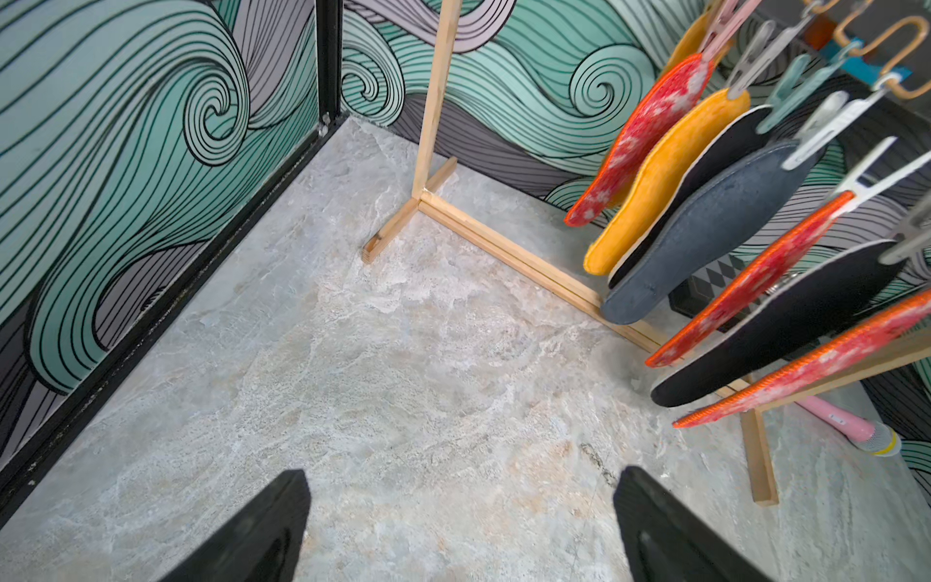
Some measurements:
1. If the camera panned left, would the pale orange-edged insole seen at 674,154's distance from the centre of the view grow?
yes
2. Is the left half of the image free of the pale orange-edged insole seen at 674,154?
yes
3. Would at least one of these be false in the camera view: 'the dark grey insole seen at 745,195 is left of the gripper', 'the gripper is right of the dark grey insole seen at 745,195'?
yes
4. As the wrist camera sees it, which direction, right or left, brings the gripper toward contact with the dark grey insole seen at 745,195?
right
